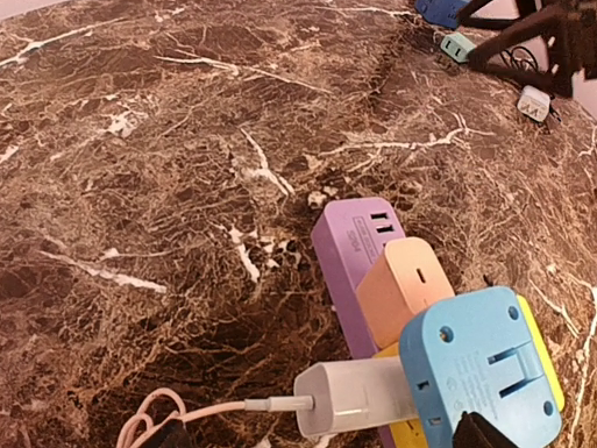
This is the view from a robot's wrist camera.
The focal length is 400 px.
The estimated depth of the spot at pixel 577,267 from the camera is 32.4 centimeters.
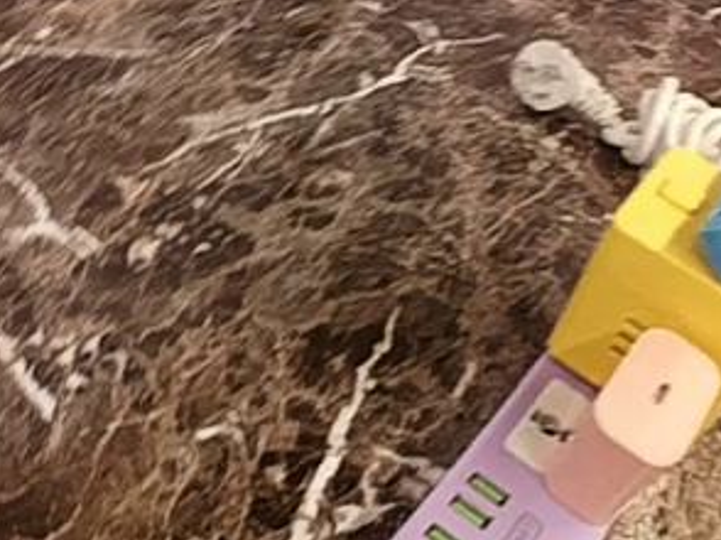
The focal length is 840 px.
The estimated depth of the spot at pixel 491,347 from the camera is 31.3 centimeters.
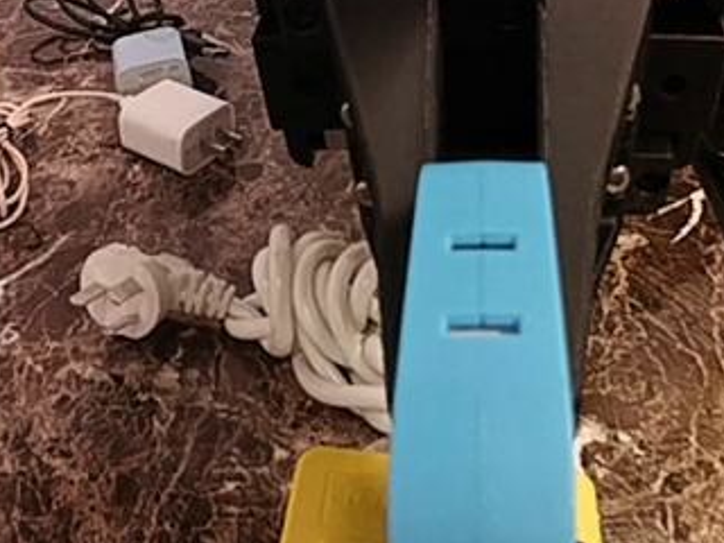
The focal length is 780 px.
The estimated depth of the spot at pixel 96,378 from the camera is 27.4 centimeters.
